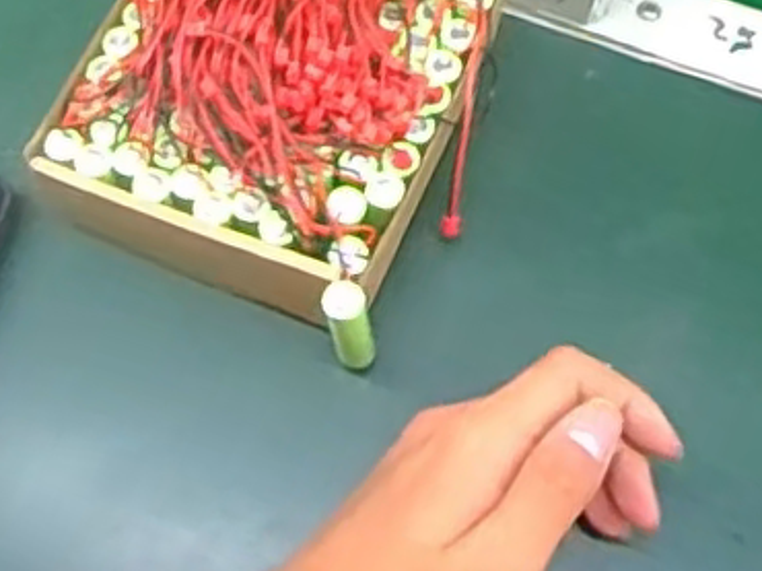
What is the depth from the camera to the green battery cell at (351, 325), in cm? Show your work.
Opposite edges: (336, 280), (364, 371)
True size parallel to the image plane: about 3.4 cm
Size in the image = sqrt((364 - 336)^2 + (371 - 280)^2) = 95 px
Focal length: about 1150 px
Distance from the camera = focal length * true size / size in the image = 1150 * 3.4 / 95 = 41.2 cm
